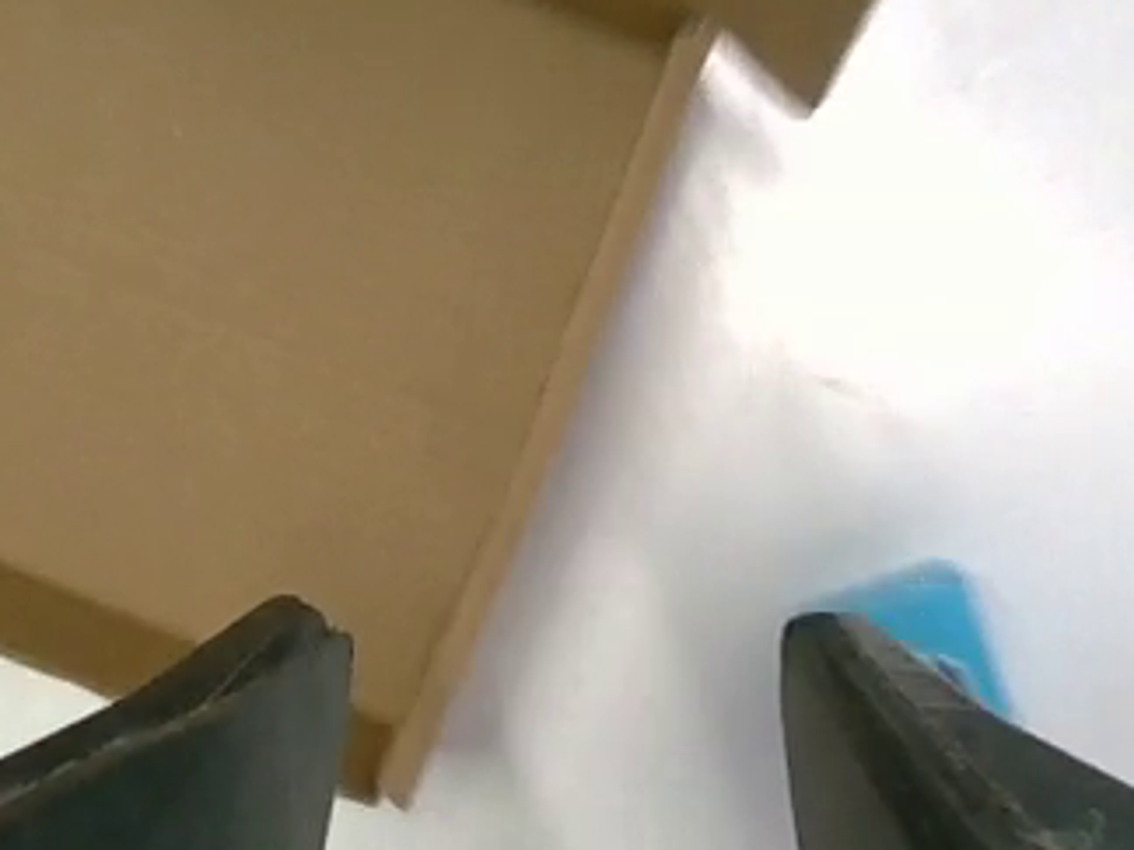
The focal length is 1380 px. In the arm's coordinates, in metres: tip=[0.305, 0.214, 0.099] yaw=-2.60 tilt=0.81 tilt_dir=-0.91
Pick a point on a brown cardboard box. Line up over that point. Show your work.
Brown cardboard box: pixel (78, 96)
Spot straight below the gripper: (629, 532)
Error right in the image ≈ -0.101 m
Error up in the image ≈ 0.078 m
Image right, in the arm's axes = (cos(yaw), sin(yaw)) = (cos(-2.60), sin(-2.60)) = (-0.857, -0.516)
Image up, in the arm's axes = (-sin(yaw), cos(yaw)) = (0.516, -0.857)
Move = error right * image right + error up * image up = -0.101 * (-0.857, -0.516) + 0.078 * (0.516, -0.857) = (0.127, -0.015) m
Target = tip + move = (0.305, 0.214) + (0.127, -0.015) = (0.432, 0.199) m
Length of the move = sqrt(0.127^2 + (-0.015)^2) = 0.128 m
Already lined up (within 0.02 m)? 0.128 >= 0.02, so no
